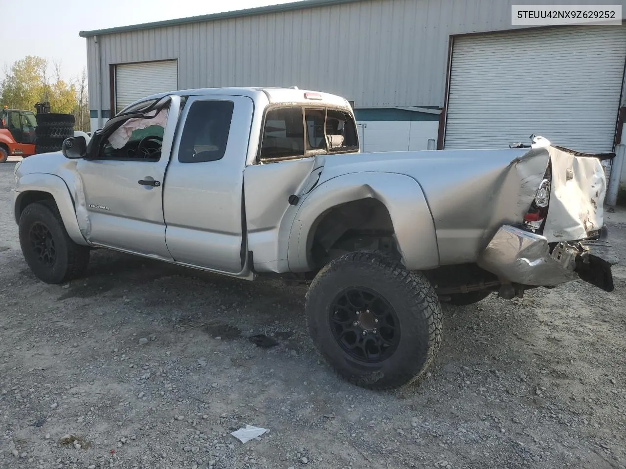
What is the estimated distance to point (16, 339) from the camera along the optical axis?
12.2 feet

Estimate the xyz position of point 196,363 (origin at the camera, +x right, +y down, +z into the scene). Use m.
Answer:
(-0.81, 0.90, 3.37)

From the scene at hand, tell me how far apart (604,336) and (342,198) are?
2.53 metres

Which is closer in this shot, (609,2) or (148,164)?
(148,164)

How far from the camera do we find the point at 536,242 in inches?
99.2

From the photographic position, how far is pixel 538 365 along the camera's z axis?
11.2 feet

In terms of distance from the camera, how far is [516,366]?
3.40 metres

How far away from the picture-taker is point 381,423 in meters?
2.73

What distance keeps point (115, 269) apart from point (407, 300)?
3.82 meters

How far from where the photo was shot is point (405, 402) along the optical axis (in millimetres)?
2938

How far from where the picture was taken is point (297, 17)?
14328mm

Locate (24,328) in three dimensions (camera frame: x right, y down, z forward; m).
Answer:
(-2.34, 0.76, 3.93)

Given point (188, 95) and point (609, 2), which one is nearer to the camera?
point (188, 95)

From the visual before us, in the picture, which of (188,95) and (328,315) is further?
(188,95)

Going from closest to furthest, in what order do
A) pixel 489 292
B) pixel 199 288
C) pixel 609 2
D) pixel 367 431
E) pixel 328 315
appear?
1. pixel 367 431
2. pixel 328 315
3. pixel 489 292
4. pixel 199 288
5. pixel 609 2

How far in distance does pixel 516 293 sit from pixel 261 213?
178 centimetres

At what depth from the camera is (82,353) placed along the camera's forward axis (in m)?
3.49

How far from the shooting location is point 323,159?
3.30 meters

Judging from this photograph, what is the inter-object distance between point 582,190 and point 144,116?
11.2 ft

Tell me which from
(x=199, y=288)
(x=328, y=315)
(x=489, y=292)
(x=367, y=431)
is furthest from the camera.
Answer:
(x=199, y=288)

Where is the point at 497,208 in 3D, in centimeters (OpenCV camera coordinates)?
(100, -14, 262)

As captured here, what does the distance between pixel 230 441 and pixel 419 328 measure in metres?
1.21

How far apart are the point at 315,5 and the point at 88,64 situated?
10.8m
